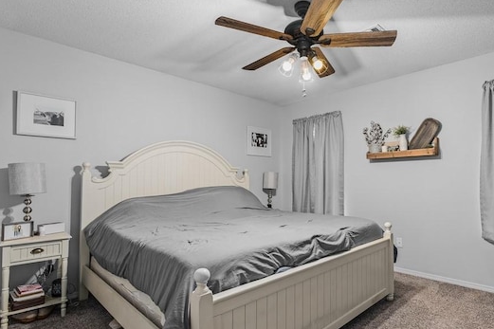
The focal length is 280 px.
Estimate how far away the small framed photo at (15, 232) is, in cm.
218.9
